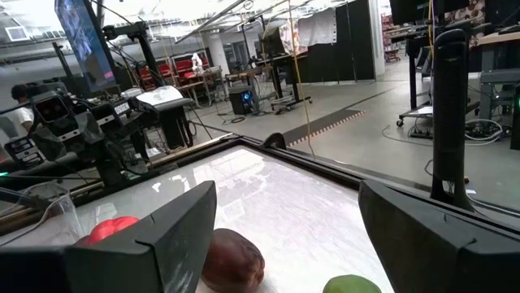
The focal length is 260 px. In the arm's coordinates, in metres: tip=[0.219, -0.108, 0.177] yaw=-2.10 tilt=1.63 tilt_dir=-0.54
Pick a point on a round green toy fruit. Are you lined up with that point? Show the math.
Round green toy fruit: pixel (351, 280)
Going straight down, the gripper lands: below the picture
Offset right in the picture: about 0.039 m
Offset up in the picture: about 0.092 m
Picture right, in the arm's axes = (cos(yaw), sin(yaw)) = (cos(-2.10), sin(-2.10)) = (-0.505, -0.863)
Picture up, in the arm's axes = (-sin(yaw), cos(yaw)) = (0.863, -0.505)
Move = offset right * picture right + offset up * picture up = 0.039 * (-0.505, -0.863) + 0.092 * (0.863, -0.505) = (0.060, -0.080) m
New position = tip + move = (0.219, -0.108) + (0.060, -0.080) = (0.279, -0.188) m
Distance to move = sqrt(0.060^2 + (-0.080)^2) = 0.100 m
Lined up (within 0.02 m)? 0.100 >= 0.02, so no
